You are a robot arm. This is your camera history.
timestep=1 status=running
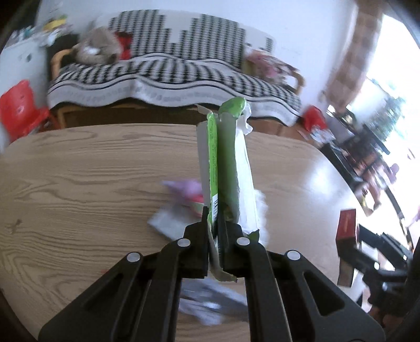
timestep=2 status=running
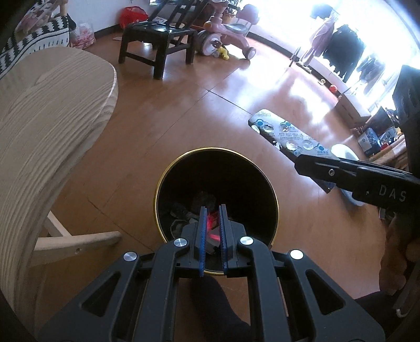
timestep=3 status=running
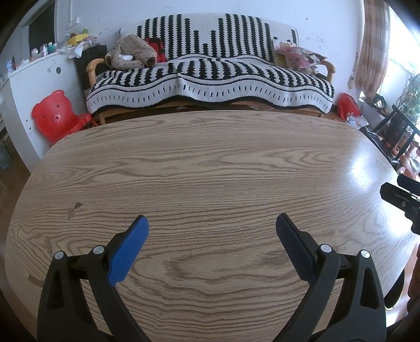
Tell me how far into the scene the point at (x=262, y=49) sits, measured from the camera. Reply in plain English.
About 1036 mm from the camera.
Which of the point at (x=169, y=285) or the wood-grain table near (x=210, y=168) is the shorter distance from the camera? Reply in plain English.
The point at (x=169, y=285) is the nearer one.
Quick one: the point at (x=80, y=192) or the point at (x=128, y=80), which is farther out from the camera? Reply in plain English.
That's the point at (x=128, y=80).
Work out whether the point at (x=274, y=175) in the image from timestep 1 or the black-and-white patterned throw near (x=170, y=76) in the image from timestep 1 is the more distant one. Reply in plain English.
It would be the black-and-white patterned throw near (x=170, y=76) in the image from timestep 1.
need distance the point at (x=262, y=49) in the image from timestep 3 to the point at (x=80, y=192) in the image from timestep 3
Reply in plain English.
1499 mm or so.
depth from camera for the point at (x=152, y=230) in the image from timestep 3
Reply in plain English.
Close to 193 mm.
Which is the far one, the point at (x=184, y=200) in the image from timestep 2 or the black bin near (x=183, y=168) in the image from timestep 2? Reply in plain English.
The more distant is the point at (x=184, y=200) in the image from timestep 2.
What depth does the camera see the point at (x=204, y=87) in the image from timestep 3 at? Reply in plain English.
Estimated at 777 mm.
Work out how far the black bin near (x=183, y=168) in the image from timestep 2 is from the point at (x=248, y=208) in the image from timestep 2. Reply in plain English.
Roughly 200 mm in a straight line.
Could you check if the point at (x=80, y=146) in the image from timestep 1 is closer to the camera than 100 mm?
no
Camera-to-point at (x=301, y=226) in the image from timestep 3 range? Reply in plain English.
It's 194 mm away.
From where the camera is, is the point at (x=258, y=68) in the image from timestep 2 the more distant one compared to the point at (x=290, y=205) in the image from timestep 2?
yes
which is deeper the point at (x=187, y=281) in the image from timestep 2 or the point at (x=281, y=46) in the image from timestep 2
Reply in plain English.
My answer is the point at (x=281, y=46) in the image from timestep 2.
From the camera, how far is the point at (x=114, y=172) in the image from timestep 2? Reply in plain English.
Around 501 mm.
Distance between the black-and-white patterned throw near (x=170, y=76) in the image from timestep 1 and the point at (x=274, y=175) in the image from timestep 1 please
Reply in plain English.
About 696 mm, straight-line.
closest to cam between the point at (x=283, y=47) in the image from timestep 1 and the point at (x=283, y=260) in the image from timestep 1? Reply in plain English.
The point at (x=283, y=260) in the image from timestep 1 sits closer.
